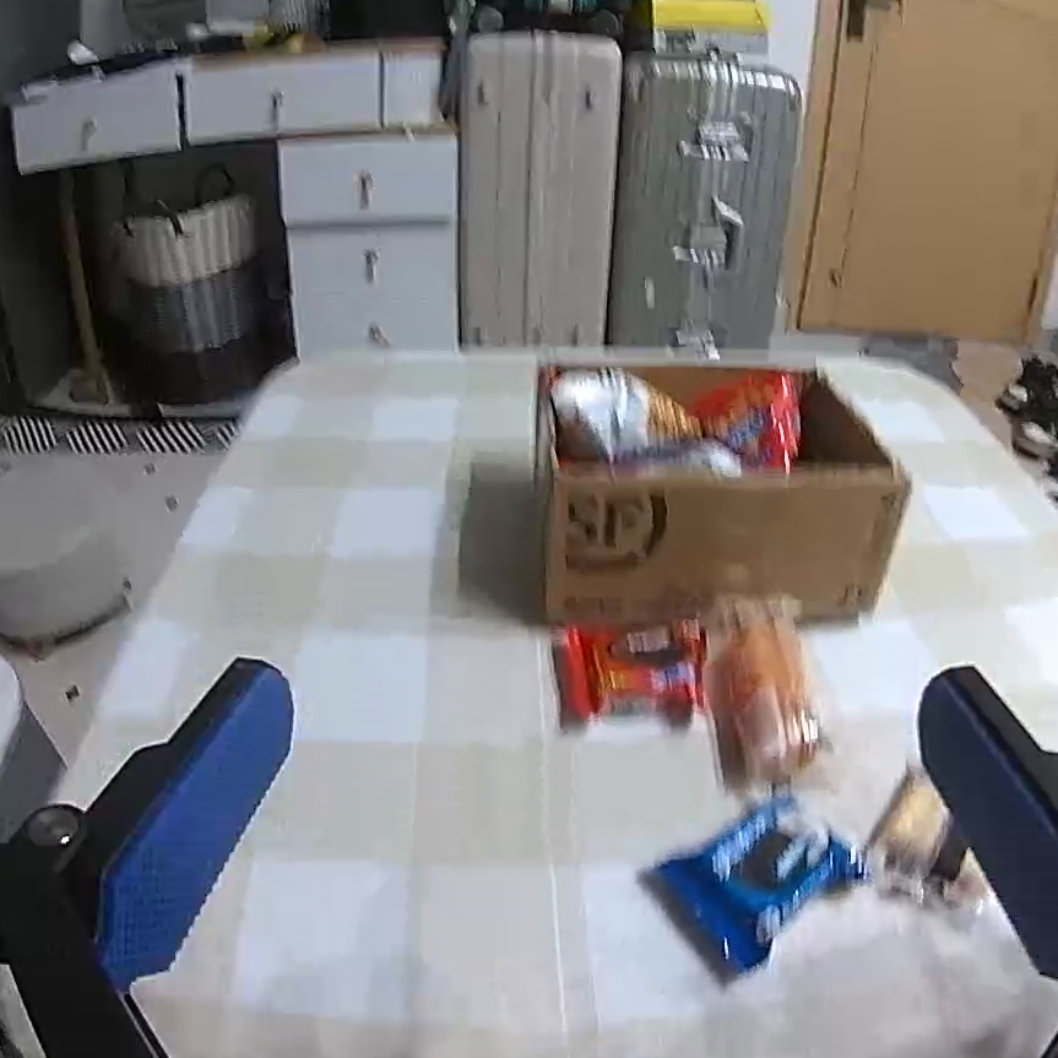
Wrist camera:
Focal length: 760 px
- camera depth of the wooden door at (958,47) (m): 2.044
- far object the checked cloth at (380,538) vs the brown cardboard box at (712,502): checked cloth
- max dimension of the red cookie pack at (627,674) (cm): 9.0
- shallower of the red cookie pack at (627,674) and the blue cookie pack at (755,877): blue cookie pack
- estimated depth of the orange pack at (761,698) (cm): 41.8
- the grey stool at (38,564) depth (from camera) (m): 0.948
